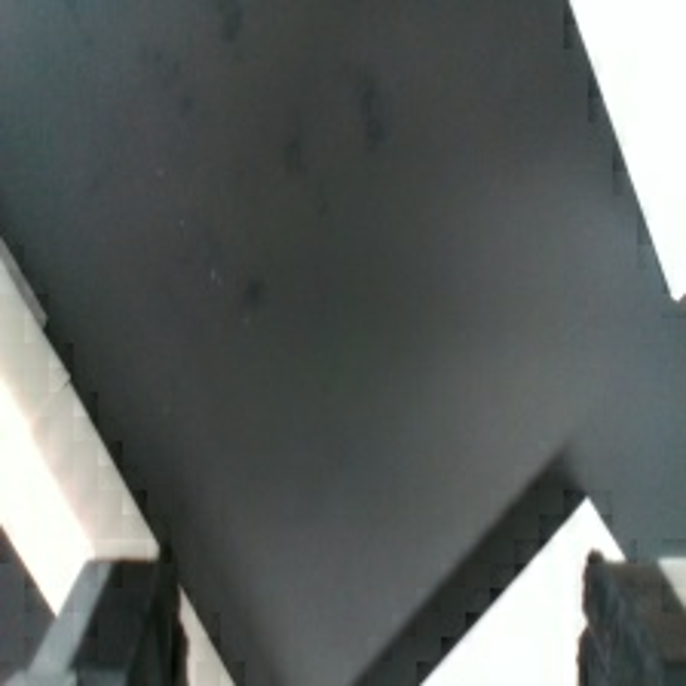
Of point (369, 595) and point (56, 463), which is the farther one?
point (369, 595)

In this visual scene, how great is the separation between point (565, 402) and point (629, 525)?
0.153 feet

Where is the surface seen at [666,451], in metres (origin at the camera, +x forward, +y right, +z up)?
(0.207, 0.136, -0.027)

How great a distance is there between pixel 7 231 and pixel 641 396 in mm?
253

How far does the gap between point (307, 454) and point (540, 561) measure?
0.104m

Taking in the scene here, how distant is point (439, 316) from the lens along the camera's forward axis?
0.632 ft

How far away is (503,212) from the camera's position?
0.187 m

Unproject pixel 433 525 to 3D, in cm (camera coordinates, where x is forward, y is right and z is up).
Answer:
(20.8, 3.7, -4.5)

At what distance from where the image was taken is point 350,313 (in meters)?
0.191

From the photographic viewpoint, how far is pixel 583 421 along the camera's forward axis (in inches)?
7.98

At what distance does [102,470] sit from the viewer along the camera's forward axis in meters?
0.187

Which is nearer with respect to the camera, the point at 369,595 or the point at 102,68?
the point at 102,68

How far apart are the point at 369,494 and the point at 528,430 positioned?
6.8cm

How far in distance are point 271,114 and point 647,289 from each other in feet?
0.504

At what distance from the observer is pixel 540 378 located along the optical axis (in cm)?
19.9

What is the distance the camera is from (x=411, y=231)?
0.187 m

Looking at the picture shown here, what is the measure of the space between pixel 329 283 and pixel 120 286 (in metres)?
0.080

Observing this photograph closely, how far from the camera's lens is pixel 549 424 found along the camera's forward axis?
20.2cm

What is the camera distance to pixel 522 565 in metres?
0.213

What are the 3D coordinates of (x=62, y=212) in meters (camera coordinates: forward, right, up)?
(0.180, -0.106, 0.026)
